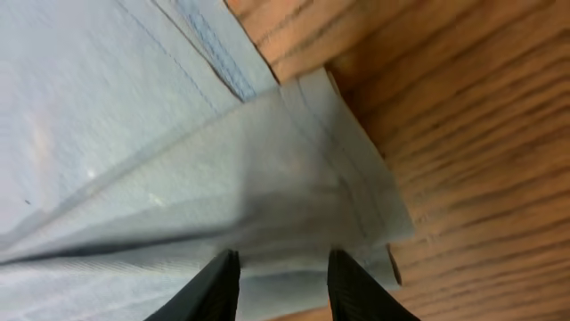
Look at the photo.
Q: How far is the layered hem at (303,178) away from the surface at (319,306)? Use centimetres. Number only.
A: 6.4
Q: Depth estimate for the layered hem at (303,178), please. Use centimetres. Number only.
A: 11.0
Q: What's the camera depth reading for the surface at (419,48)? Use centimetres. Number only.
A: 9.0
Q: How far are the surface at (166,120) and the surface at (491,18) from each other? Use centimetres. Number only.
A: 11.4
Q: How far back from the lens is the surface at (216,191)? Use centimetres. Number only.
A: 11.9
Q: What's the camera's distance to the surface at (491,18)? Use centimetres. Number only.
A: 8.4
Q: depth from camera for the surface at (319,306)
Use centimetres. Number only.
A: 13.1
